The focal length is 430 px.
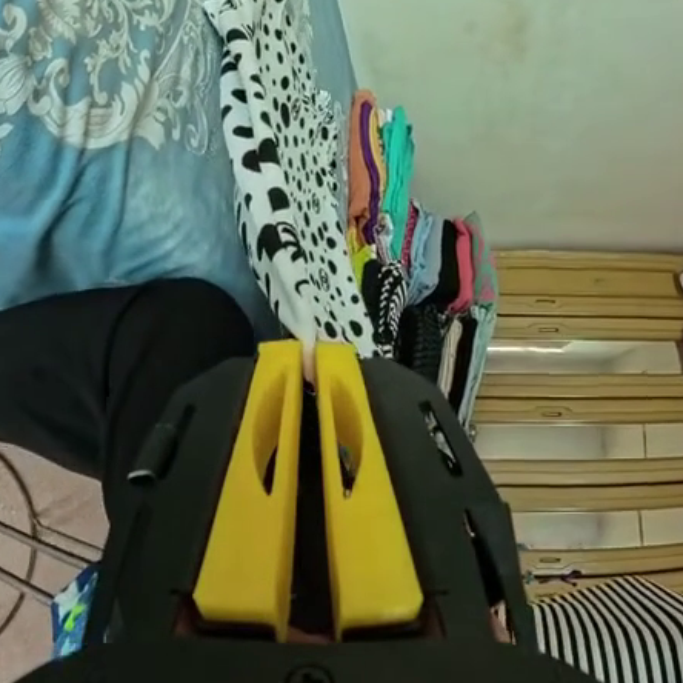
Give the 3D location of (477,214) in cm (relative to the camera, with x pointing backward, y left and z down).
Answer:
(-221.2, -73.4, -68.1)

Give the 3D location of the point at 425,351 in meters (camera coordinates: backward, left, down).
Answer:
(-1.793, -0.352, 0.039)

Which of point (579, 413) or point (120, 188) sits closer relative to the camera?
point (120, 188)

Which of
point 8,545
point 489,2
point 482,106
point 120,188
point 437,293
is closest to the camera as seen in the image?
point 120,188

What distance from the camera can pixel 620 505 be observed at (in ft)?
6.548

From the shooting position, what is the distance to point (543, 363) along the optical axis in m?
2.423

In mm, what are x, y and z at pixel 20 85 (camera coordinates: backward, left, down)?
(-228, 229, -191)

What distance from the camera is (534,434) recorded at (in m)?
2.282

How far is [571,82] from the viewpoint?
146.5 centimetres

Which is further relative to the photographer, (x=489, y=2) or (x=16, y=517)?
(x=489, y=2)

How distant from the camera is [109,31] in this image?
31.1 centimetres

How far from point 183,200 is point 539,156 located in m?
2.008

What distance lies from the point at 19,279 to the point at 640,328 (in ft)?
9.375

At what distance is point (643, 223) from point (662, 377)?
3.053ft

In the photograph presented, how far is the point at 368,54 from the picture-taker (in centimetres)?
146.1

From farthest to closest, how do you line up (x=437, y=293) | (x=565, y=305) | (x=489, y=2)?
1. (x=565, y=305)
2. (x=437, y=293)
3. (x=489, y=2)

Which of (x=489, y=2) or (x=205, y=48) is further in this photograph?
(x=489, y=2)

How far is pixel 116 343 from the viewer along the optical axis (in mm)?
402

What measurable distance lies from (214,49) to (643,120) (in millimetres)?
1962

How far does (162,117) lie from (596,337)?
2.558 m

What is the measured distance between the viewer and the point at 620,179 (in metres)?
1.945

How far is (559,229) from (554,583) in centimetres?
202.6

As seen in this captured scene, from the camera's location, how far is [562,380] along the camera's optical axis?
7.585 feet
